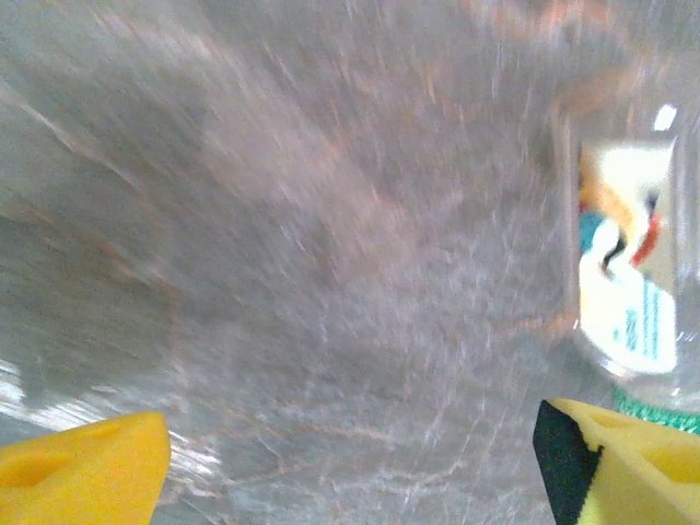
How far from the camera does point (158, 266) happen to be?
104 mm

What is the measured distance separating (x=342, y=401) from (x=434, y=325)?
4.0cm

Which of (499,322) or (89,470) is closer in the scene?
(89,470)

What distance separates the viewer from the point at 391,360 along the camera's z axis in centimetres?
14.3

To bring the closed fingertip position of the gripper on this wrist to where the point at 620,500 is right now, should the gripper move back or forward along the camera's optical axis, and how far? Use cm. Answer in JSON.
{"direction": "back", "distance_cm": 2.8}

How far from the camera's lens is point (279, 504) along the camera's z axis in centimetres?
14.1

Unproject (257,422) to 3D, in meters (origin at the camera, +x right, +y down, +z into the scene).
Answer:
(-0.026, 0.048, 0.128)

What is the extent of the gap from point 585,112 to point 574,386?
11.9cm

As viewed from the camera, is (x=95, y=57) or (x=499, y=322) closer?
(x=95, y=57)

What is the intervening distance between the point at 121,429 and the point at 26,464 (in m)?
0.015

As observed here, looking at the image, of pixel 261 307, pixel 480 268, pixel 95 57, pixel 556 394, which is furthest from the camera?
pixel 556 394

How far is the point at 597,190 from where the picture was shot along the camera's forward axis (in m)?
0.133

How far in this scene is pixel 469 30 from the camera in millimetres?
121

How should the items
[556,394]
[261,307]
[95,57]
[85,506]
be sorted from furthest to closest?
[556,394] > [261,307] > [95,57] > [85,506]

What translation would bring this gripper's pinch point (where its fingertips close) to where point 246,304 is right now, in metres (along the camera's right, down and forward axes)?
(-0.028, -0.024, 0.023)

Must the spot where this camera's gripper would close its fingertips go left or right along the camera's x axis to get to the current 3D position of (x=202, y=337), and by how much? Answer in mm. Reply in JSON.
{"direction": "left", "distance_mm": 39}

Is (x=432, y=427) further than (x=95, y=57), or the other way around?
(x=432, y=427)

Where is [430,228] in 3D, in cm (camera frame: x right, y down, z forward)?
(2.7, -1.1, 13.5)

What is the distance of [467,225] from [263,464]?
0.328 ft

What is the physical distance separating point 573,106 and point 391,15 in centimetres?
7.5

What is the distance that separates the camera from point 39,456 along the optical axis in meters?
0.071

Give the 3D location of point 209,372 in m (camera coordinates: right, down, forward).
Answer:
(-0.037, 0.030, 0.118)

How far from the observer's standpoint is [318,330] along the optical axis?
12.8cm

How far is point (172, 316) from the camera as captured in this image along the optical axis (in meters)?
0.109

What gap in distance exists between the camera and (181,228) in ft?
0.340

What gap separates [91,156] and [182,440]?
0.078 metres

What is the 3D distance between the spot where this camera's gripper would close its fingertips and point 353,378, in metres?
0.046
